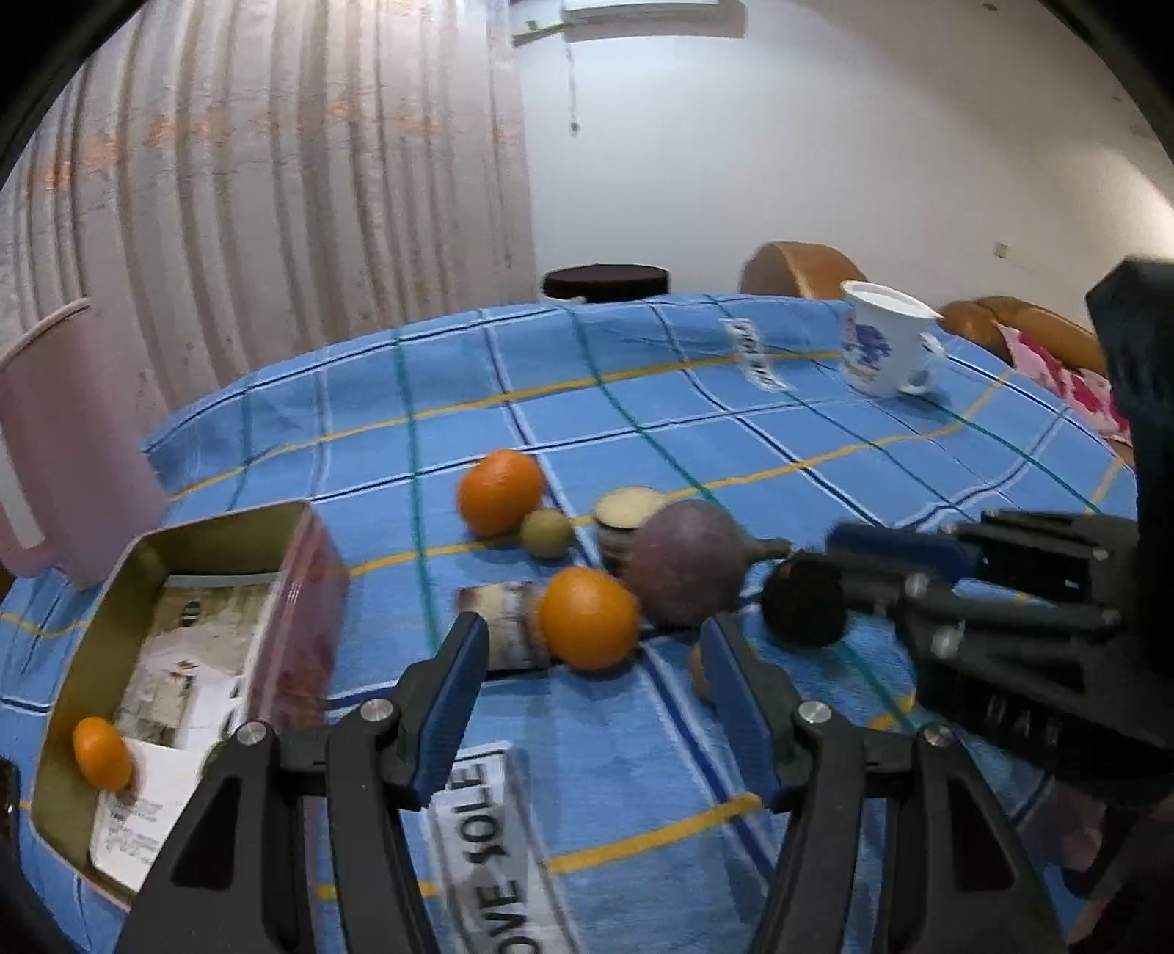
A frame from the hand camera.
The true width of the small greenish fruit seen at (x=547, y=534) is 0.026 meters.
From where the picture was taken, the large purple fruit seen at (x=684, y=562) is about 0.153 meters away.
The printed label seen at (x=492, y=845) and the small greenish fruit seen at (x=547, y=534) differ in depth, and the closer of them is the printed label.
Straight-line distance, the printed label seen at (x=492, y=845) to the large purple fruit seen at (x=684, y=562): 0.115 meters.
